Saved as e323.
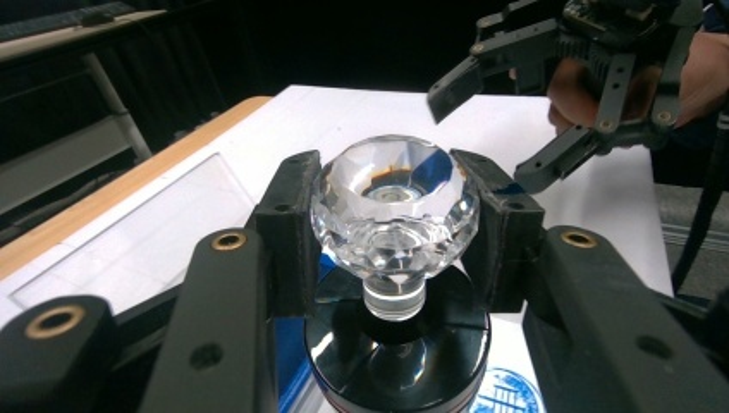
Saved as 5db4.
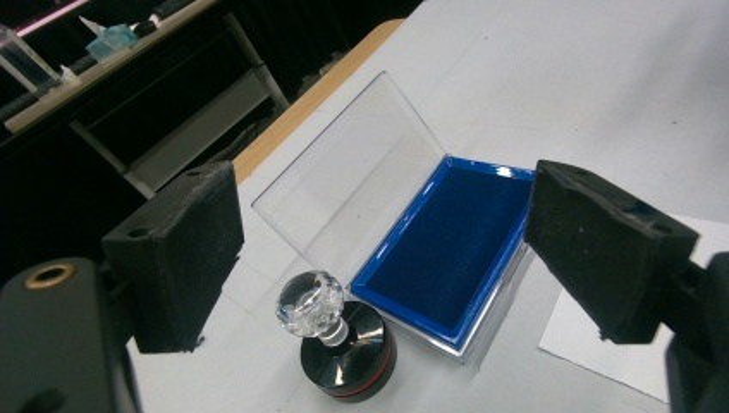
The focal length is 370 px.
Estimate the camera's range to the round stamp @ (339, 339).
approx. 0.20 metres
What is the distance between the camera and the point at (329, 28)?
approx. 2.29 metres
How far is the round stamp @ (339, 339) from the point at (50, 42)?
approx. 1.67 metres
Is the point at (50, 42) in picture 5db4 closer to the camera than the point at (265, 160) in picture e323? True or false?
false
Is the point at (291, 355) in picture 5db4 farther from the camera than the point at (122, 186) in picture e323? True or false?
false
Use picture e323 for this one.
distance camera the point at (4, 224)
approx. 1.36 metres
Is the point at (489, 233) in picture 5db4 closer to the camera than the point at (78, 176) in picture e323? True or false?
true
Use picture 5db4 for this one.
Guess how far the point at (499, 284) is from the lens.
approx. 0.21 metres
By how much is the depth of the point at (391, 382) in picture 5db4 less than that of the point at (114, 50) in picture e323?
1.55 metres
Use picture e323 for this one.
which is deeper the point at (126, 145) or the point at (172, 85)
the point at (172, 85)
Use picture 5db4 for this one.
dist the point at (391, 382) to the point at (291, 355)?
approx. 0.07 metres
